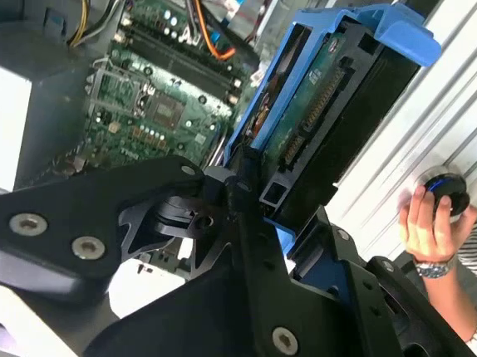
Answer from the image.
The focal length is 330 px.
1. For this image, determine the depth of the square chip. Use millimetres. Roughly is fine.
436 millimeters
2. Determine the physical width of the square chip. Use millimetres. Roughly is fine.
40 millimeters
